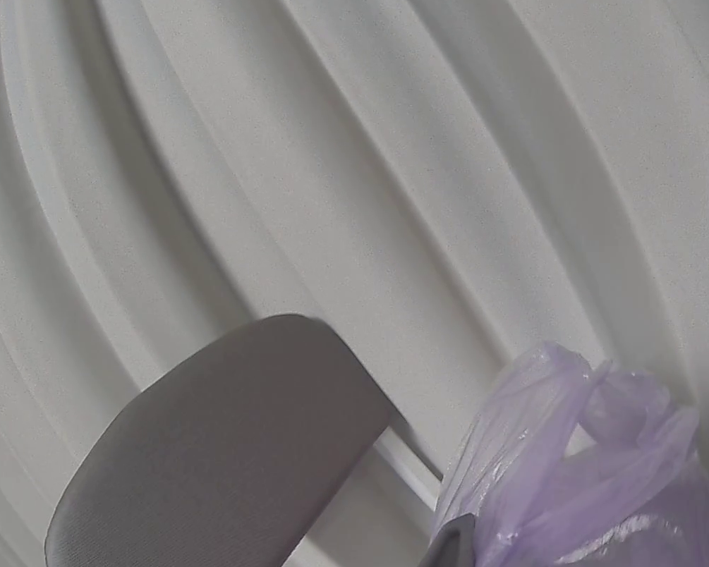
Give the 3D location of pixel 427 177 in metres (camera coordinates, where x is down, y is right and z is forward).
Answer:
(-0.115, 0.074, 0.383)

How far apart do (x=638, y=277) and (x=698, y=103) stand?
0.205m

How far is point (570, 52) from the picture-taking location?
0.312 meters

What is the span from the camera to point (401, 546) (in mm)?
462

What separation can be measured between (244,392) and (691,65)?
55.3 centimetres

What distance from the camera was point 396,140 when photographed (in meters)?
0.397

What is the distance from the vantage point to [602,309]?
29.5 centimetres

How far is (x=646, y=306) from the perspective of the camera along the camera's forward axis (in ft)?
1.086

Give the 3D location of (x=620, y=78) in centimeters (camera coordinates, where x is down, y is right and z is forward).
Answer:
(-22.5, 25.2, 28.4)

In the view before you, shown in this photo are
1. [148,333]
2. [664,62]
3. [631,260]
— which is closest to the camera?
[664,62]

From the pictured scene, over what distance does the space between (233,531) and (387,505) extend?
0.852 ft

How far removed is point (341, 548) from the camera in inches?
17.02

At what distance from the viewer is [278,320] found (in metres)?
0.441

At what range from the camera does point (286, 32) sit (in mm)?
417

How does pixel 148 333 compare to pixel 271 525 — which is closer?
pixel 271 525

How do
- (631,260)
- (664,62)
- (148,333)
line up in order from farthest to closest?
(148,333) > (631,260) > (664,62)

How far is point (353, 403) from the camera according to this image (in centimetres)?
42.5

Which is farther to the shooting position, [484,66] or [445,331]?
[445,331]

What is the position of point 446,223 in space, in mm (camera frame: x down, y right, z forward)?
(-68, 98, 394)

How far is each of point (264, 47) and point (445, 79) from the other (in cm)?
23.5

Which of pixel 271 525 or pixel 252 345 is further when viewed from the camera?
pixel 252 345

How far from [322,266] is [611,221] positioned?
324 mm

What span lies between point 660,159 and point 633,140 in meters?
0.036
